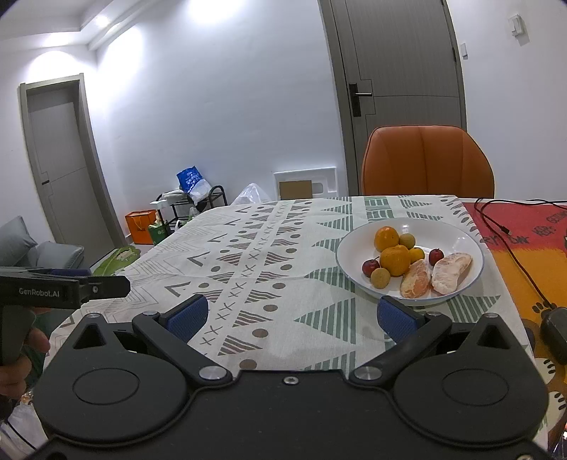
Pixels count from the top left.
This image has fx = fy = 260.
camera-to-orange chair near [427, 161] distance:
0.81 metres.
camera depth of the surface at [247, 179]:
2.07 metres.
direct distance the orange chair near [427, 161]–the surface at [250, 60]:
1.51 metres.
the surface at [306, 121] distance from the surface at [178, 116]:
1.11 metres.
